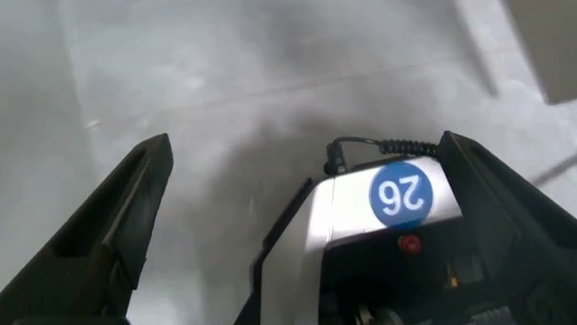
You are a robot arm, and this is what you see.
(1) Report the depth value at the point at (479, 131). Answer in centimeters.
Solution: 82.6 centimeters
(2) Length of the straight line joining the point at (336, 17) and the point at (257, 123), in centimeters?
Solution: 29.9 centimeters
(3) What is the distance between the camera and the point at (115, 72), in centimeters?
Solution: 71.8 centimeters
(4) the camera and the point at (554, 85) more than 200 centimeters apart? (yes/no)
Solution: No
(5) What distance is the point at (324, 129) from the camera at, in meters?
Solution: 0.777 meters
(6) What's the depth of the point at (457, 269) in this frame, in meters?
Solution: 0.501 meters
